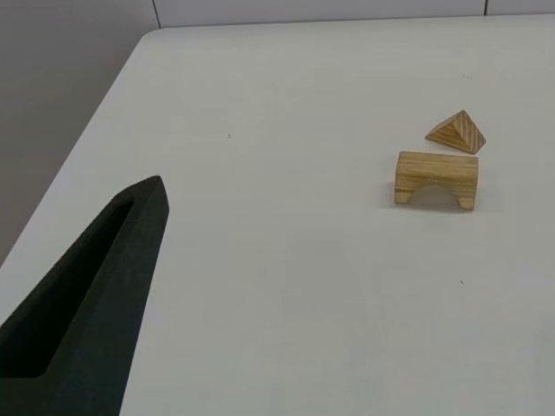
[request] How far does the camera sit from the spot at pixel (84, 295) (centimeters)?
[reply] 9.6
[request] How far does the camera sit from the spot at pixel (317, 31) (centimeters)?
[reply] 69.1
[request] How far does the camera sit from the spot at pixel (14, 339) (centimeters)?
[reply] 8.5
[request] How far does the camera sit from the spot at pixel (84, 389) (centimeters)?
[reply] 8.3
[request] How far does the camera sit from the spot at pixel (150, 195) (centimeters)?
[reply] 11.7
